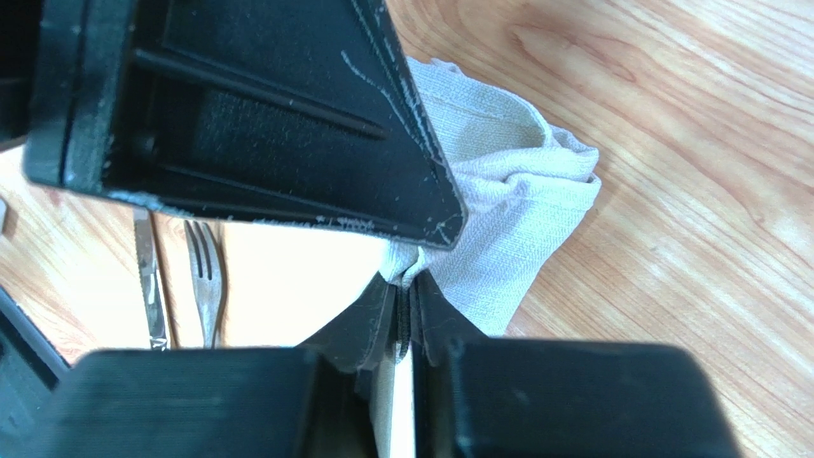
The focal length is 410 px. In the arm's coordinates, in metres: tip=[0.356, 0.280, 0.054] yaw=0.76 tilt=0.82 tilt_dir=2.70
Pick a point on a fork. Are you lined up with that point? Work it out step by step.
Fork: pixel (205, 253)
Where the gripper would land if lowered straight down: (430, 255)
Error right in the picture ≈ -0.131 m
Error up in the picture ≈ -0.008 m
Picture right, in the arm's axes = (cos(yaw), sin(yaw)) = (cos(0.76), sin(0.76)) = (0.725, 0.689)
Picture up, in the arm's axes = (-sin(yaw), cos(yaw)) = (-0.689, 0.725)
Move = error right × picture right + error up × picture up = -0.131 × (0.725, 0.689) + (-0.008) × (-0.689, 0.725) = (-0.089, -0.096) m
Goal = tip + move = (0.356, 0.280) + (-0.089, -0.096) = (0.267, 0.184) m
Length of the move = √((-0.089)² + (-0.096)²) = 0.131 m
Lined up (within 0.02 m)? 0.131 ≥ 0.02, so no
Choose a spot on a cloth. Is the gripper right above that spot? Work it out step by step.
Cloth: pixel (521, 164)
Where the gripper would land if lowered straight down: (430, 255)
Error right in the picture ≈ 0.040 m
Error up in the picture ≈ 0.039 m
Picture right, in the arm's axes = (cos(yaw), sin(yaw)) = (cos(0.76), sin(0.76)) = (0.725, 0.689)
Picture up, in the arm's axes = (-sin(yaw), cos(yaw)) = (-0.689, 0.725)
Move = error right × picture right + error up × picture up = 0.040 × (0.725, 0.689) + 0.039 × (-0.689, 0.725) = (0.002, 0.056) m
Goal = tip + move = (0.356, 0.280) + (0.002, 0.056) = (0.358, 0.336) m
Length of the move = √(0.002² + 0.056²) = 0.056 m
Lined up (within 0.02 m)? 0.056 ≥ 0.02, so no
